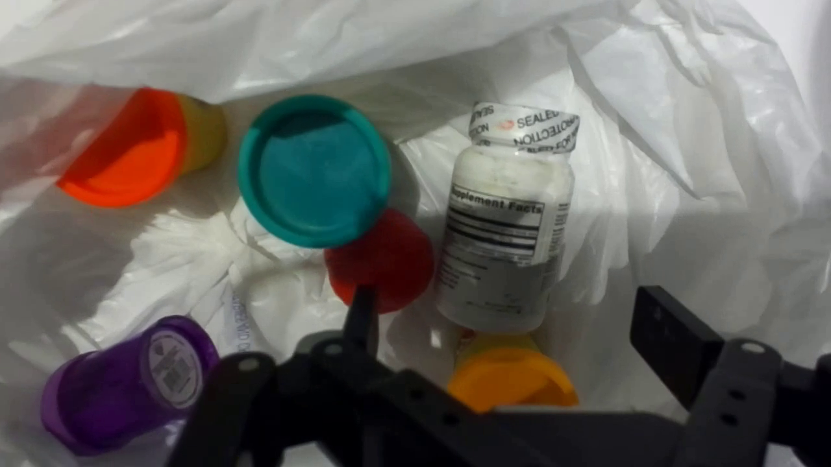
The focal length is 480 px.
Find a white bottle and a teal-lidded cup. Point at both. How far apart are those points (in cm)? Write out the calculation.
White bottle: at (511, 189), depth ~ 16.4 cm
Teal-lidded cup: at (313, 176), depth ~ 16.2 cm
Offset across the image ~ 6.8 cm
Depth offset = 16.4 - 16.2 = 0.2 cm
Distance = sqrt(offset across the image**2 + depth offset**2) = sqrt(6.8**2 + 0.2**2) = 6.8 cm
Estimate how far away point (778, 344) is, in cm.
15.7
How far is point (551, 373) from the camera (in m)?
0.174
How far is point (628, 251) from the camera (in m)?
0.207
